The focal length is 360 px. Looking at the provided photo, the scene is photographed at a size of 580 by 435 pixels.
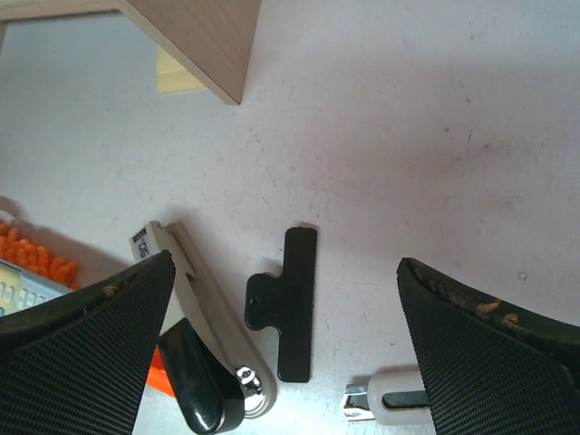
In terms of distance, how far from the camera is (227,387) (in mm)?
200

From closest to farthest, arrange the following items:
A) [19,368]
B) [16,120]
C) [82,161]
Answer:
[19,368] < [82,161] < [16,120]

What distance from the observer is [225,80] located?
26.0cm

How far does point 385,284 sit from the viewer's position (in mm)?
226

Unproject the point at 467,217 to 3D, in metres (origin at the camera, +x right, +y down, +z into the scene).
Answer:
(0.108, -0.003, 0.216)

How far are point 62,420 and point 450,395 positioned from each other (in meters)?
0.095

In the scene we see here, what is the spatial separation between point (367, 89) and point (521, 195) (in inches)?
4.68

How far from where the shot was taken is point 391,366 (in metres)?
0.218

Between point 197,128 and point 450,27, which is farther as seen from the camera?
point 197,128

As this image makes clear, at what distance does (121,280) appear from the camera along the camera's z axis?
4.13 inches

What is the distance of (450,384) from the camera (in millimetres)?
96

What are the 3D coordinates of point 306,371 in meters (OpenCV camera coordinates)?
(0.011, 0.097, 0.231)

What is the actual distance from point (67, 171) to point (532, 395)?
381 mm

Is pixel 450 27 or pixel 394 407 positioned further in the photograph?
pixel 450 27

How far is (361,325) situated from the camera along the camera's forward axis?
22.8 centimetres

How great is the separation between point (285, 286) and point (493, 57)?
197mm

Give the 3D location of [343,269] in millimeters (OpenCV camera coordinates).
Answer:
(36, 32, 237)

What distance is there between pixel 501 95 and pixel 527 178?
54 millimetres

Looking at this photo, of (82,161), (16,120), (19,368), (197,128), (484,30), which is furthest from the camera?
(16,120)

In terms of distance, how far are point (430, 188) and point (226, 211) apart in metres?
0.146

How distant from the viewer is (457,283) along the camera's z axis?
10.0 centimetres

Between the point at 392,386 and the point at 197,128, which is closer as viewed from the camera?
the point at 392,386

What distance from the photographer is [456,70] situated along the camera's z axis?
230mm
